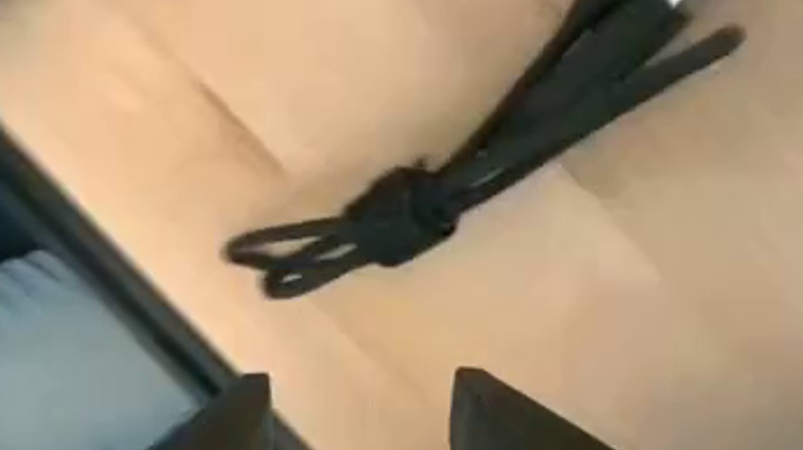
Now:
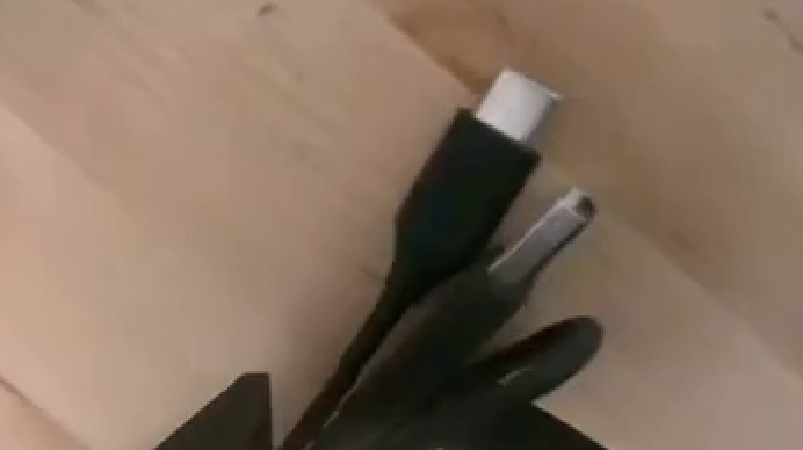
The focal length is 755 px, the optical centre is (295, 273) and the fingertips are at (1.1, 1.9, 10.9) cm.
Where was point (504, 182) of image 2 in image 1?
out of view
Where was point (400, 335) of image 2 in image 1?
[574, 53]
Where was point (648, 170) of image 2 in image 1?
out of view
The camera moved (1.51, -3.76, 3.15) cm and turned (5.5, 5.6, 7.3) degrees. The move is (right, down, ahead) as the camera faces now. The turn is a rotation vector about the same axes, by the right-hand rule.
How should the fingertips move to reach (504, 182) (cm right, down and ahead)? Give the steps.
In image 1: out of view, so can't triangulate
Depth ≈ 9.0 cm
Right of the camera = (x - centre x) * depth / focal length = (504 - 295) * 9.0 / 755 = 2.5 cm
Down from the camera = (y - centre y) * depth / focal length = (182 - 273) * 9.0 / 755 = -1.1 cm
Offset = (right, down, depth) - fingertips = (2.5, -1.1, 9.0) - (1.1, 1.9, 10.9) = (1.4, -3.0, -1.9) cm
Between the fingers? no
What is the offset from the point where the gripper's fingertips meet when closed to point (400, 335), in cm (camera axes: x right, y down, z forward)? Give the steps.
In image 1: (574, 53)
Lens distortion: small
Without the rotation = (574, 53) rotated by (-5.5, -5.6, -7.3) degrees = (464, 108)
Disparity in y = 108 - 335 = -227 px
Pixels from centre = 108 - 273 = -165 px
Depth = (focal length * move down - pixels from centre * move ahead) / disparity = (755 * (-3.76) - (-165) * 3.15) / (-227) = (-2838.8 - (-519.75)) / (-227) = -2319.05 / (-227) = 10.2 cm
Right of the camera = (x - centre x) * depth / focal length = (400 - 295) * 10.2 / 755 = 1.4 cm
Down from the camera = (y - centre y) * depth / focal length = (335 - 273) * 10.2 / 755 = 0.8 cm
Offset = (right, down, depth) - fingertips = (1.4, 0.8, 10.2) - (1.1, 1.9, 10.9) = (0.3, -1.1, -0.7) cm
Between the fingers? maybe
